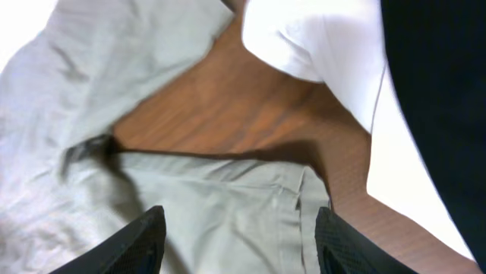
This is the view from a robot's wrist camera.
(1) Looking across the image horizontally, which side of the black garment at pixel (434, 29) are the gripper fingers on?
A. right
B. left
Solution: B
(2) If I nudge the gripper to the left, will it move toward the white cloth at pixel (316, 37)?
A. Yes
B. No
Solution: B
